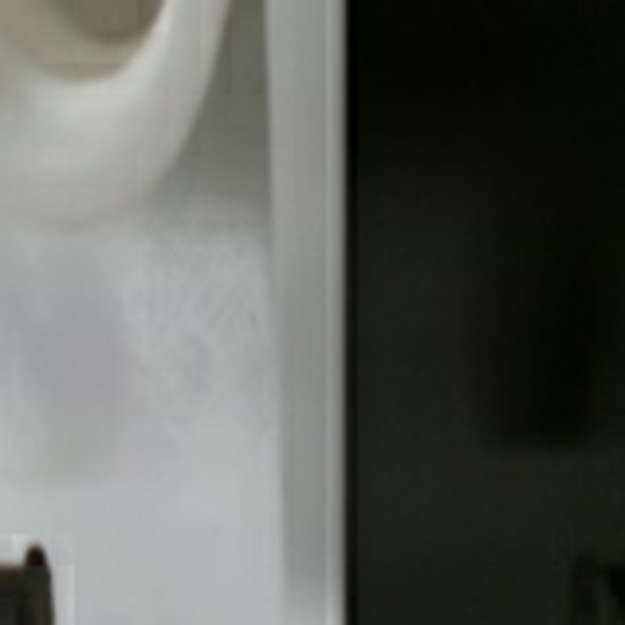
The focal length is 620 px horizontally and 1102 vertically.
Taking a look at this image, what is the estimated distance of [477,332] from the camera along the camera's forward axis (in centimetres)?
9.6

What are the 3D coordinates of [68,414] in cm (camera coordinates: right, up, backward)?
(-3.9, -0.9, -9.8)

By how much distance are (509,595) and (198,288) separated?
6.0 centimetres

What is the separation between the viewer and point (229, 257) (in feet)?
0.30

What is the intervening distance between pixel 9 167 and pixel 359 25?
0.150 feet

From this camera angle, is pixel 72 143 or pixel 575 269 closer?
pixel 72 143

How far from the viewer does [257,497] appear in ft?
0.34

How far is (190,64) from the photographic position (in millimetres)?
70

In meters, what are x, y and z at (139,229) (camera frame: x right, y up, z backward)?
(-0.026, 0.007, -0.090)

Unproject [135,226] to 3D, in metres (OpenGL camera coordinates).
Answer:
(-0.026, 0.007, -0.090)

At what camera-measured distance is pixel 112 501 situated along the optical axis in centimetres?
10.2

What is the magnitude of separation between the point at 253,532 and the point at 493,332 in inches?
1.68

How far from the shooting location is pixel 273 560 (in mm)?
106

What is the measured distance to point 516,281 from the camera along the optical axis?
3.72 inches

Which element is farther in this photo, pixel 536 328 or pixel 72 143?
pixel 536 328

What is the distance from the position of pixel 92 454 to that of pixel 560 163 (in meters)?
0.08

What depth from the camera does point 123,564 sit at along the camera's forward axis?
10.5 centimetres

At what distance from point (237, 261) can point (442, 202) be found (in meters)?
0.03

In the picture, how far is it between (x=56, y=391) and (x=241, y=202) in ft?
0.12

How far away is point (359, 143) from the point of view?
0.290 ft
